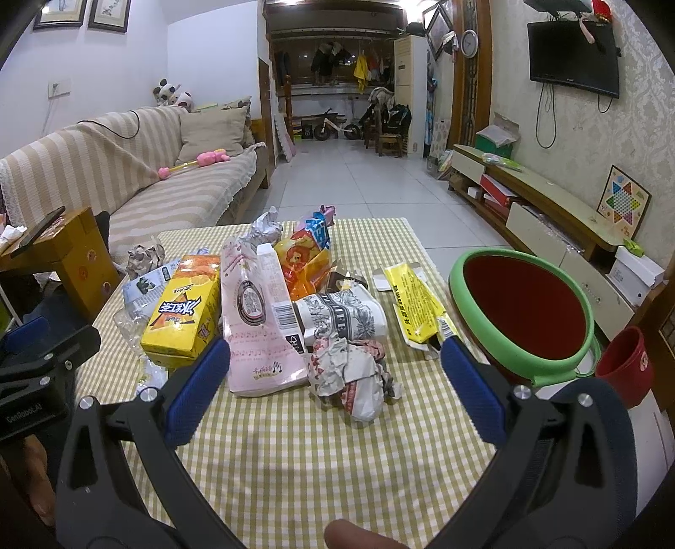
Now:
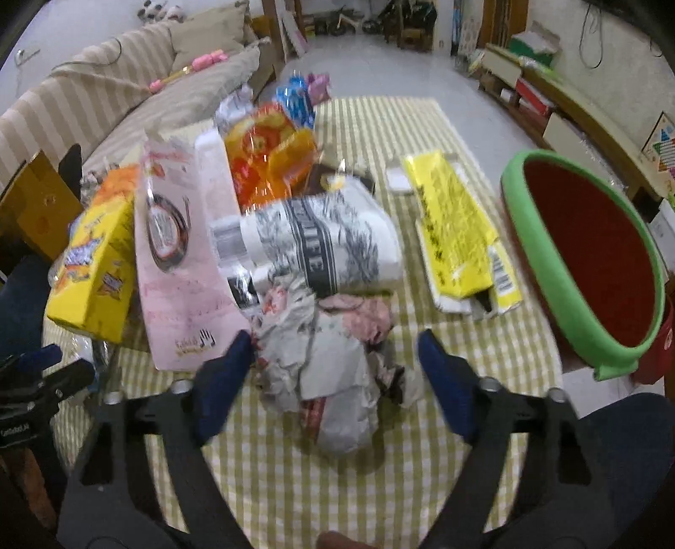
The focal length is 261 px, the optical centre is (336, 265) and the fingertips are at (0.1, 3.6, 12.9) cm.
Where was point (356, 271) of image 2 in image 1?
[362, 330]
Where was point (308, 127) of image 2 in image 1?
[326, 248]
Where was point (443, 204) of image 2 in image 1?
[409, 294]
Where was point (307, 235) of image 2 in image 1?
[337, 311]
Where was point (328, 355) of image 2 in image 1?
[357, 361]
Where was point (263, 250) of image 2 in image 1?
[311, 319]
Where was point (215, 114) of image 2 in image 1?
[249, 224]
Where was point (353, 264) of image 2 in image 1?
[361, 327]
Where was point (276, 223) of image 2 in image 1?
[318, 305]
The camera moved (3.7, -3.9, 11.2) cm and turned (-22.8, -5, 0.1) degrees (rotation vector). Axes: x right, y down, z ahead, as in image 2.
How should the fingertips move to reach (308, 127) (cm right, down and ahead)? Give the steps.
Same point in image 1: (326, 248)
Lens distortion: too large to triangulate
Depth ≈ 18.3 cm
Right of the camera ≈ -2.2 cm
Down from the camera ≈ -10.8 cm
From the fingertips = (right, down, depth) − fingertips = (-2.2, -10.8, 18.3) − (0.1, 3.6, 12.9) = (-2.3, -14.4, 5.4) cm
Between the fingers? no
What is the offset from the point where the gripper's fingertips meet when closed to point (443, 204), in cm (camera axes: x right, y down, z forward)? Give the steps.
Same point in image 1: (409, 294)
Lens distortion: too large to triangulate
Depth ≈ 15.0 cm
Right of the camera ≈ 6.7 cm
Down from the camera ≈ -3.8 cm
From the fingertips = (right, down, depth) − fingertips = (6.7, -3.8, 15.0) − (0.1, 3.6, 12.9) = (6.6, -7.4, 2.1) cm
Between the fingers? no
